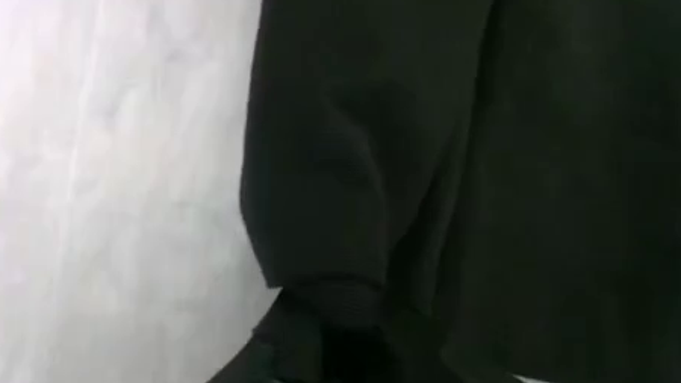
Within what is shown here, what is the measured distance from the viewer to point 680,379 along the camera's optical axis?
144 millimetres

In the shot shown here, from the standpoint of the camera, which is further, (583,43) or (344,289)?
(583,43)

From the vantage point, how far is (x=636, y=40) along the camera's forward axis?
0.157m

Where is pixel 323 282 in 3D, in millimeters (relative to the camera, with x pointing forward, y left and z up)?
(97, 4, -18)

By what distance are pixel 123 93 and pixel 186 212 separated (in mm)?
36

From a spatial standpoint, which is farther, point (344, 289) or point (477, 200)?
point (477, 200)

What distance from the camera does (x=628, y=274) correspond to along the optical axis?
14.6 centimetres

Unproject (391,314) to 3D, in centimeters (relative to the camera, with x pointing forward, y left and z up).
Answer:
(8.4, -0.8, -2.1)

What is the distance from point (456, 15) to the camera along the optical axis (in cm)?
14.0

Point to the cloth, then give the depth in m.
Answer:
(537, 129), 0.148 m

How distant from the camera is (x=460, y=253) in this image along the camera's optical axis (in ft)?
0.449

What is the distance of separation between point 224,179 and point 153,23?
0.047m

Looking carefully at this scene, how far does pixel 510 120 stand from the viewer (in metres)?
0.146

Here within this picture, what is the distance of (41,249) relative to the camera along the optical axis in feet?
0.378

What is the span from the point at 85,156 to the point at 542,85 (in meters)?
0.130

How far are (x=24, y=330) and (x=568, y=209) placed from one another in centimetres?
14.9

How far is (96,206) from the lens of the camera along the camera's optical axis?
0.119 meters
